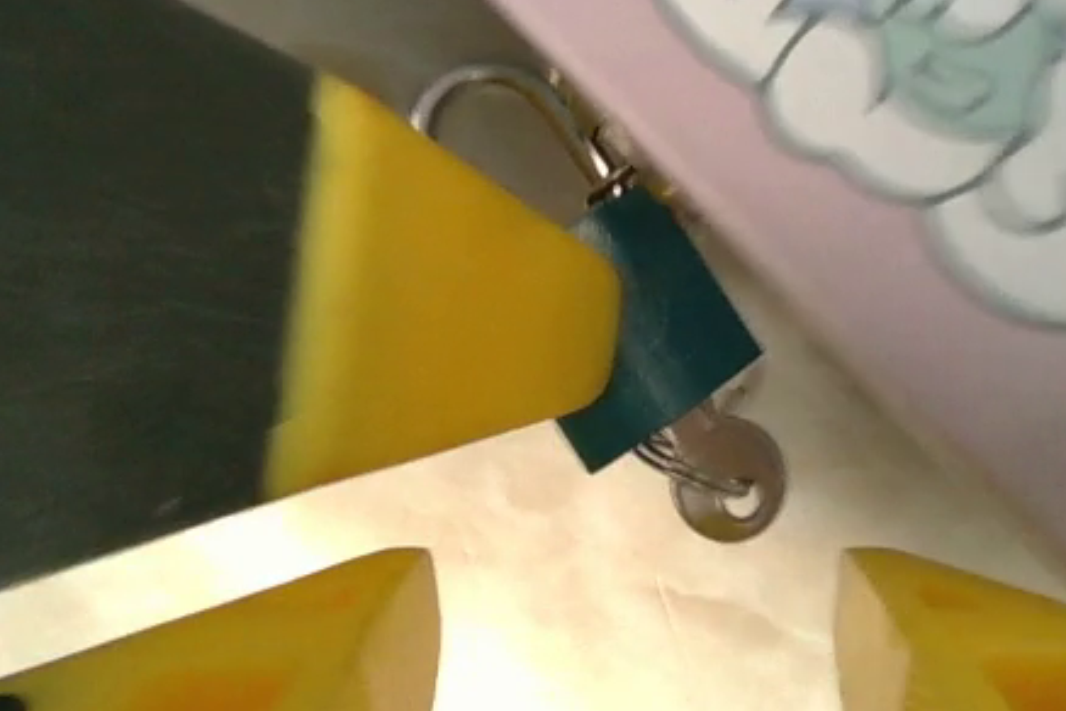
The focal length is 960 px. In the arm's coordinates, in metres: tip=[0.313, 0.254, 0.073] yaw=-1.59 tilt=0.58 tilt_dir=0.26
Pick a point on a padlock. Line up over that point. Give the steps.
Padlock: pixel (685, 344)
Where the gripper would land: (704, 494)
Offset right in the image: about 0.002 m
Offset up in the image: about 0.025 m
Image right, in the arm's axes = (cos(yaw), sin(yaw)) = (cos(-1.59), sin(-1.59)) = (-0.019, -1.000)
Image up, in the arm's axes = (-sin(yaw), cos(yaw)) = (1.000, -0.019)
Move = offset right * image right + offset up * image up = 0.002 * (-0.019, -1.000) + 0.025 * (1.000, -0.019) = (0.025, -0.002) m
New position = tip + move = (0.313, 0.254) + (0.025, -0.002) = (0.338, 0.252) m
Length of the move = sqrt(0.025^2 + (-0.002)^2) = 0.025 m
Lined up before the move (within 0.02 m)? 0.025 >= 0.02, so no
